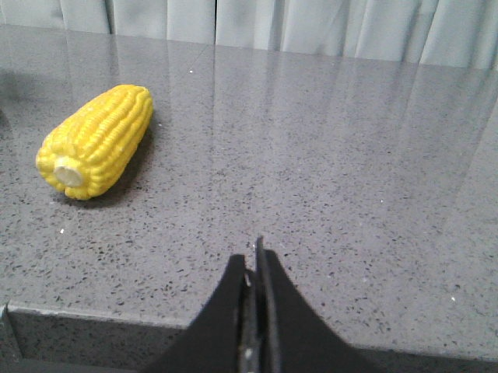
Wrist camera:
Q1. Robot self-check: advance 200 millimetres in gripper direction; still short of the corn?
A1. No

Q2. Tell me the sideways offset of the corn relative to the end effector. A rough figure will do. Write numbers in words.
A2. One hundred two millimetres to the left

